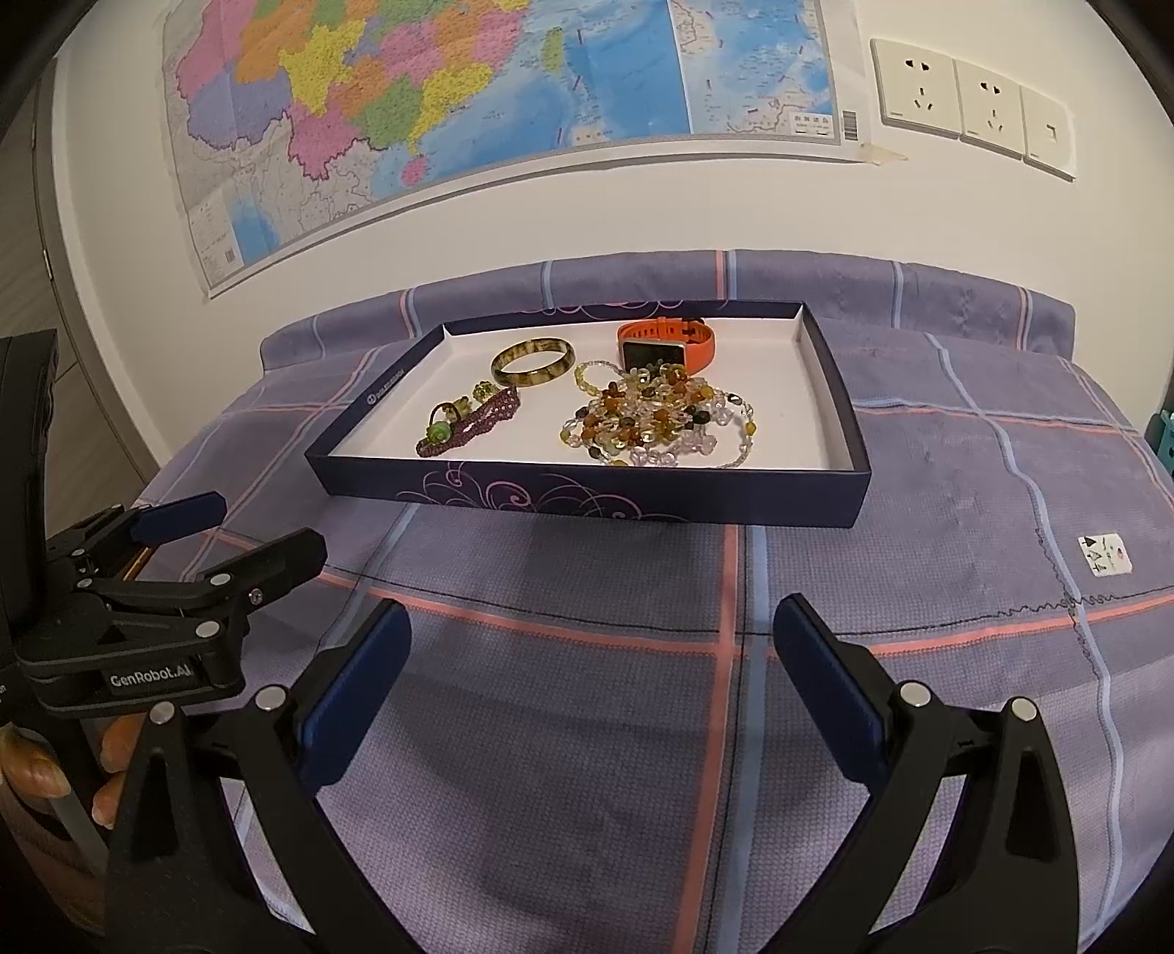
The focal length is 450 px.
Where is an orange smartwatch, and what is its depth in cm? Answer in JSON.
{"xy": [637, 346], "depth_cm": 27.7}
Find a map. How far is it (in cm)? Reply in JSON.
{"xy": [291, 160], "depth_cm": 36.6}
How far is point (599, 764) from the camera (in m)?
0.120
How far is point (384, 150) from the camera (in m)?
0.355
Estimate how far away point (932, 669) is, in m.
0.113
